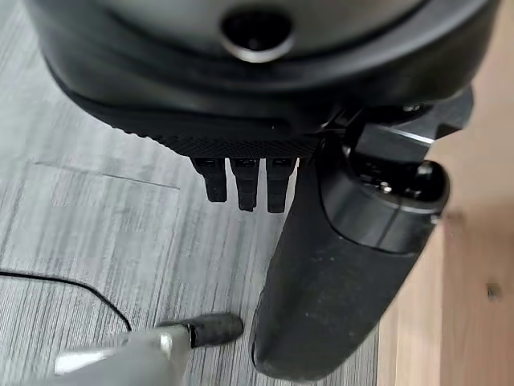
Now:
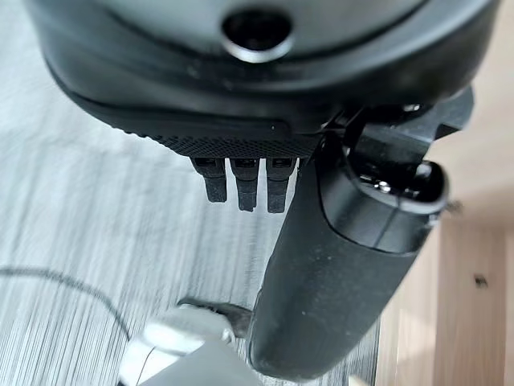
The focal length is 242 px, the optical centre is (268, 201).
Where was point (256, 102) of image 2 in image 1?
on the gripper
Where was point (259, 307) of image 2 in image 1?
on the gripper
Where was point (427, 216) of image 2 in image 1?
on the gripper
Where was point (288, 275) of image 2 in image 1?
on the gripper
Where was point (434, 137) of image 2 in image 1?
on the gripper
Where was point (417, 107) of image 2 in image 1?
on the gripper
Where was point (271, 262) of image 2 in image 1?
on the gripper
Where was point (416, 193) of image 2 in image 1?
on the gripper
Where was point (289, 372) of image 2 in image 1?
on the gripper
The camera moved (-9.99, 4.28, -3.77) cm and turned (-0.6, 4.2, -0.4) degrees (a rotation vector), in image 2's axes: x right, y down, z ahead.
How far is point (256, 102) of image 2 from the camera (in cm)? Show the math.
Match in image 1: it moves with the camera, so can't triangulate
Depth ≈ 5.4 cm
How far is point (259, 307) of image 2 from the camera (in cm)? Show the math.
Match in image 1: it moves with the camera, so can't triangulate
Depth ≈ 8.4 cm
